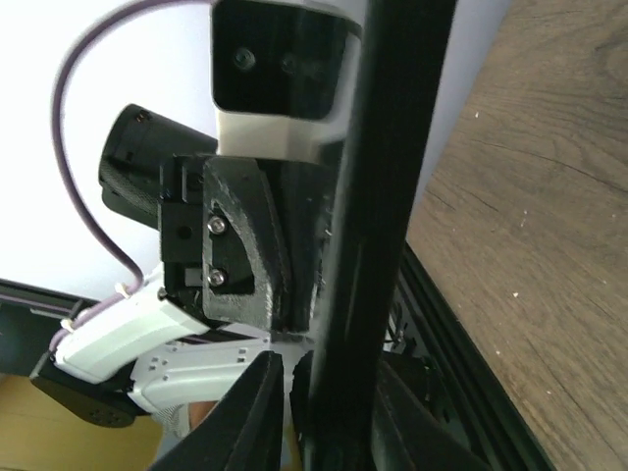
Operator: Would you say the point at x=389, y=297 or the point at x=603, y=65 is farther from the camera?
Robot: the point at x=603, y=65
Operator: The point at x=41, y=235 vs the point at x=580, y=427: is the first one nearer the camera? Write 1 for yes and 0 for no.
Robot: 0
Operator: What depth would a depth sensor at the camera report for the point at x=112, y=287?
Robot: around 71.5 cm
Operator: From the camera, how far is the point at x=520, y=184?
Robot: around 37.7 cm
Operator: Distance, the point at x=112, y=287 to the point at x=520, y=184?
Robot: around 68.9 cm
Operator: How far is the point at x=603, y=65 to the point at x=139, y=214?
Robot: around 38.5 cm
Operator: Looking at this photo, what's the depth of the point at x=139, y=214?
Robot: around 25.1 cm
Operator: So how far is the point at x=389, y=297 from the point at x=580, y=427?
Robot: around 28.2 cm
